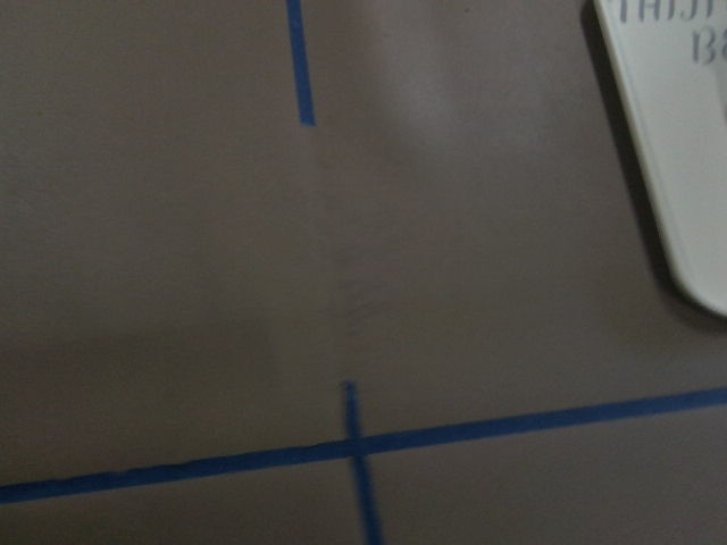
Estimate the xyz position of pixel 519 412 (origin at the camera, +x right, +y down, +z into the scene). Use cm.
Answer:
(8.9, 7.9, 30.4)

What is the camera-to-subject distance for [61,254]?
1.037ft

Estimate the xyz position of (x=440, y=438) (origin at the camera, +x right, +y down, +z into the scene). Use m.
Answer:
(0.043, 0.092, 0.298)

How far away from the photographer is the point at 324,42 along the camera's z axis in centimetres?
36.2

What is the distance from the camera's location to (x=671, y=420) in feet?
1.00

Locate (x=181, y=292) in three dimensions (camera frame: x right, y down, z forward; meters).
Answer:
(-0.108, 0.010, 0.314)

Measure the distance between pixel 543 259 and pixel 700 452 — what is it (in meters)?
0.14

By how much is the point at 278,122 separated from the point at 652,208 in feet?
0.81

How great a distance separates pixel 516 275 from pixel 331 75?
18.0 centimetres

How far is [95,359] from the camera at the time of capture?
0.989 ft

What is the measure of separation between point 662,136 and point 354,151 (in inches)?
8.13

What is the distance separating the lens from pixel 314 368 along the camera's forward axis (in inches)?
12.02

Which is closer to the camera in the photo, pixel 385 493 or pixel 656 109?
pixel 385 493

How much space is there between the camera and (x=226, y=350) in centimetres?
30.6

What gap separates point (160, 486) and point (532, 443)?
0.678ft

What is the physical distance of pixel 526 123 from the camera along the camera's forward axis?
35.2 centimetres

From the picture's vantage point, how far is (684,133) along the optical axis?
1.163 ft

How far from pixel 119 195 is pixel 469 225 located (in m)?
0.22

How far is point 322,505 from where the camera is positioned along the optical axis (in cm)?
28.7

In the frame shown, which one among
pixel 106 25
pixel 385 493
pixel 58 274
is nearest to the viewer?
pixel 385 493

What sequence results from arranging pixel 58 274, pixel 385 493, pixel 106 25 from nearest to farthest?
pixel 385 493 < pixel 58 274 < pixel 106 25

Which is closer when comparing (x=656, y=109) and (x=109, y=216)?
(x=109, y=216)

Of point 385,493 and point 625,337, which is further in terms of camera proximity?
point 625,337
